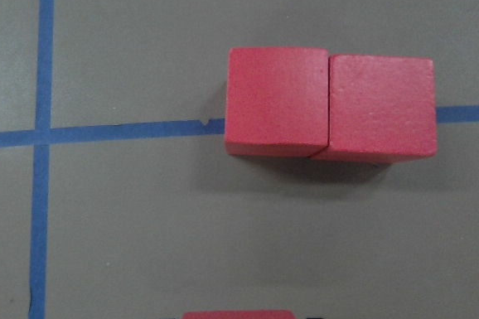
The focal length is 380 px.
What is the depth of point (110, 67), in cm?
24.7
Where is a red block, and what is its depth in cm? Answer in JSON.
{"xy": [277, 86], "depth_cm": 18.2}
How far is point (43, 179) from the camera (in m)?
0.235
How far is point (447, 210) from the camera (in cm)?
22.4
